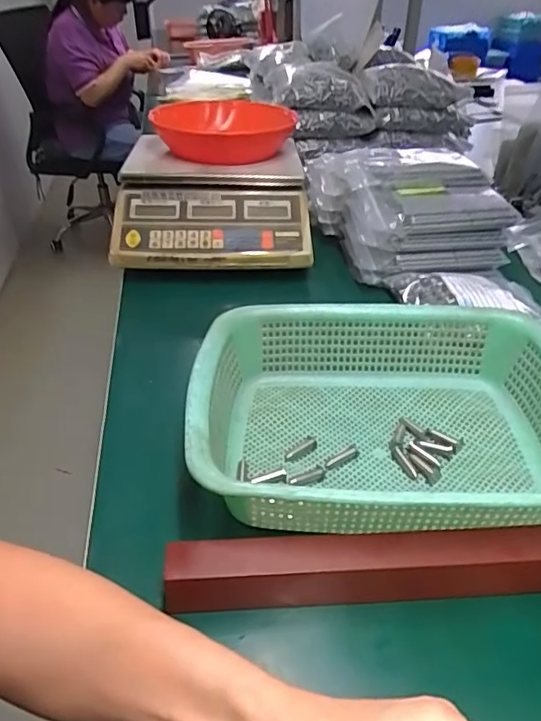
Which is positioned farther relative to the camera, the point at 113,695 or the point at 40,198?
the point at 40,198

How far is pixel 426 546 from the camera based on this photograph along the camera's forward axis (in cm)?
33.6

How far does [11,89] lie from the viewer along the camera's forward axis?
1730mm

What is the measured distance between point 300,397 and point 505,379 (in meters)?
0.188

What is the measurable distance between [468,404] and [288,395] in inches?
6.47

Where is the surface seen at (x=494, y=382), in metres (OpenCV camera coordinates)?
(0.209, 0.020, 0.495)

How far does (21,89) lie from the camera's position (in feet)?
5.632

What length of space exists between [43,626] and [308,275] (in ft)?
1.664

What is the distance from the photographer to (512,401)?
1.583 feet

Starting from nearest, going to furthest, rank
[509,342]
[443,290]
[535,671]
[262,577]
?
[262,577] → [535,671] → [509,342] → [443,290]

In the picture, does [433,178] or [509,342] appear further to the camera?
[433,178]

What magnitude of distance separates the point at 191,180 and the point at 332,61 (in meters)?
0.506

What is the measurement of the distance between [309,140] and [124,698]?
93.3cm

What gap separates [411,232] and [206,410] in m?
0.399

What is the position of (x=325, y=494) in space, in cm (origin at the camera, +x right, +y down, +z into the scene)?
(3.3, 8.0, 31.7)

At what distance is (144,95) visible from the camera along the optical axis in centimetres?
189.7

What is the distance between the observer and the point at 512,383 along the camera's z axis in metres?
0.481

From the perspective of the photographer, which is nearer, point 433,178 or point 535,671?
point 535,671

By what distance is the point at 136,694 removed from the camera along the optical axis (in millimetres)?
252

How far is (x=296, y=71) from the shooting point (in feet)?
3.089

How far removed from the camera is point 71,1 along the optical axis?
5.182ft

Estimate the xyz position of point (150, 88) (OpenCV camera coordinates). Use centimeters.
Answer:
(-42.4, -96.6, 188.6)

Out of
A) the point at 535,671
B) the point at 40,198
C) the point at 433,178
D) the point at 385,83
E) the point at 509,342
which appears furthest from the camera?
the point at 40,198
